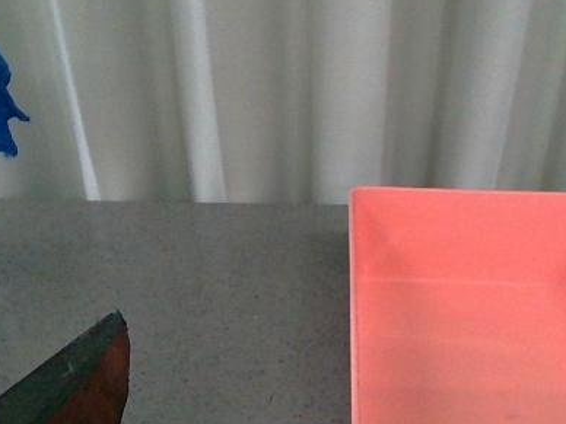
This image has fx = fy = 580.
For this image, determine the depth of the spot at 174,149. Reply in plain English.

From the lens, the spot at 174,149 is about 29.9 inches away.

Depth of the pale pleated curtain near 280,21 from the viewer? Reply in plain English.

In this image, the depth of the pale pleated curtain near 280,21 is roughly 25.9 inches.

